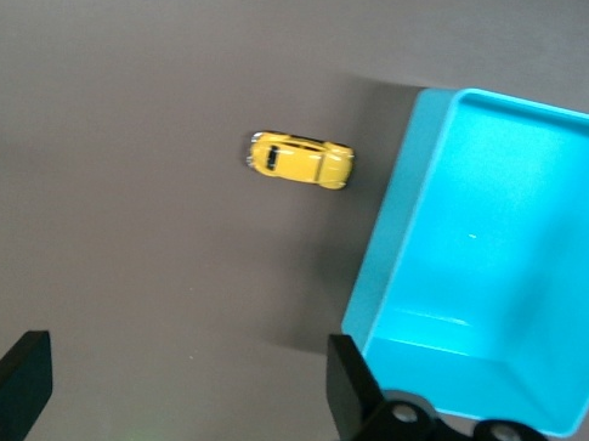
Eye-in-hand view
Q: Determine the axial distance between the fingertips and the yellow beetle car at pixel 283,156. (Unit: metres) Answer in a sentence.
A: The remaining forward travel before the fingers are even with the yellow beetle car at pixel 283,156 is 0.327 metres.
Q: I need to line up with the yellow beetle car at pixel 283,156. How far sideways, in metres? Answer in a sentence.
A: The lateral offset of the yellow beetle car at pixel 283,156 from the gripper fingertips is 0.074 metres right.
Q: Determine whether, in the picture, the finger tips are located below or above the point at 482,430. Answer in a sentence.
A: In the picture, the finger tips are above the point at 482,430.
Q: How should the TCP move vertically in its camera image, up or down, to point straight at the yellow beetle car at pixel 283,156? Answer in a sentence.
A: In my own camera frame, to point at the yellow beetle car at pixel 283,156 I have to go up.
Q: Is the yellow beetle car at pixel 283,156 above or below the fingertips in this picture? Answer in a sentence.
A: The yellow beetle car at pixel 283,156 appears above the fingertips in the picture.
